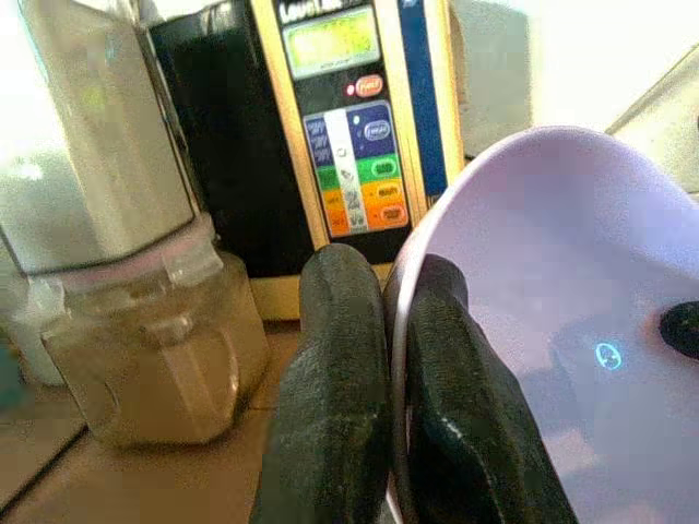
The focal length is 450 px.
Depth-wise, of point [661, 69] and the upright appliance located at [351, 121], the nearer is the upright appliance located at [351, 121].
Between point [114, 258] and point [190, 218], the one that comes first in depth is point [114, 258].
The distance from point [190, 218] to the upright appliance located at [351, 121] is 13.9 cm.
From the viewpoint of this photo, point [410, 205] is 35.0 cm away.
